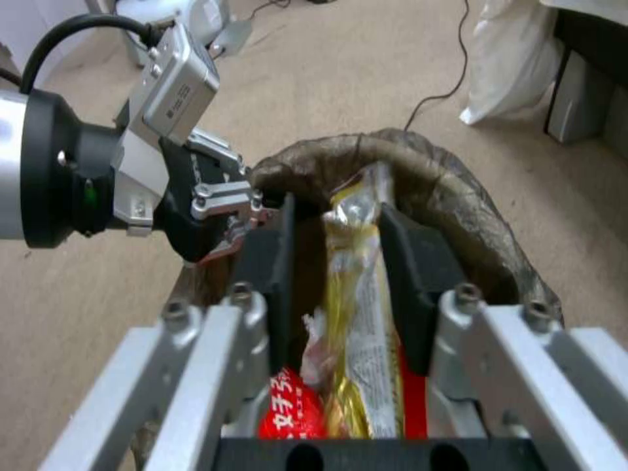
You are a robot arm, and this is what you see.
Operator: Along the viewing direction, how far away is the spot at pixel (316, 86)? In cm, please.
Robot: Estimated at 119.3 cm.
Operator: So how far away from us is the spot at pixel (609, 307) in this picture? In cm, please.
Robot: Roughly 53.5 cm from the viewpoint.
Operator: does the spot at pixel (60, 65) sit further than 97 cm away from the lens
Robot: Yes.
